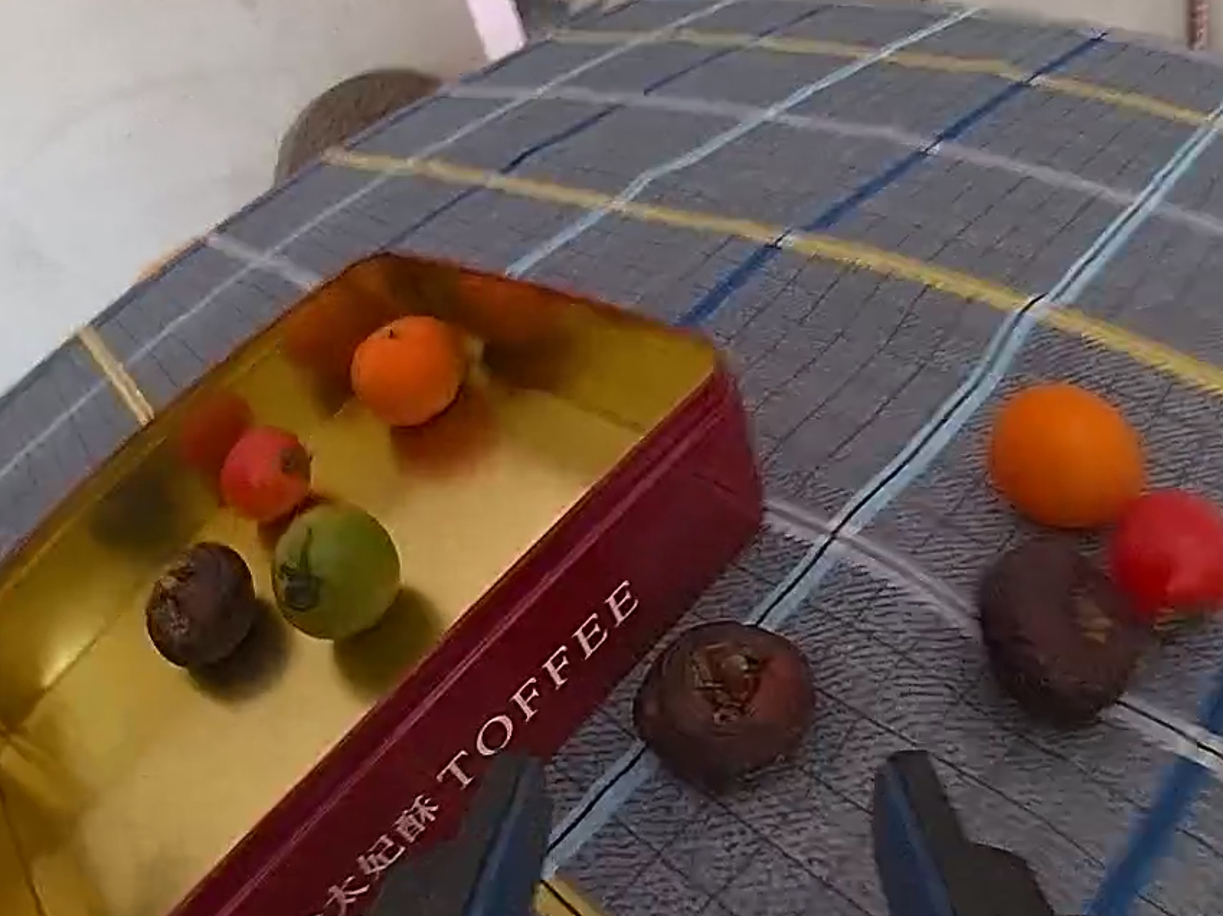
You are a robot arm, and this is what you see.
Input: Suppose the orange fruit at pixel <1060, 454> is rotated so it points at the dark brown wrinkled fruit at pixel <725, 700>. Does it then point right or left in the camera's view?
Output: left
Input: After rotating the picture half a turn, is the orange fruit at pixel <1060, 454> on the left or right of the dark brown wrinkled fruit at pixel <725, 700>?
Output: left
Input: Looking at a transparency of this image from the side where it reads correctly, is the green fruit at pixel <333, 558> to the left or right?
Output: left
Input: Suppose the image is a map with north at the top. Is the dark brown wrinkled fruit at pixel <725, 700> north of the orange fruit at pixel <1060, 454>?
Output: no
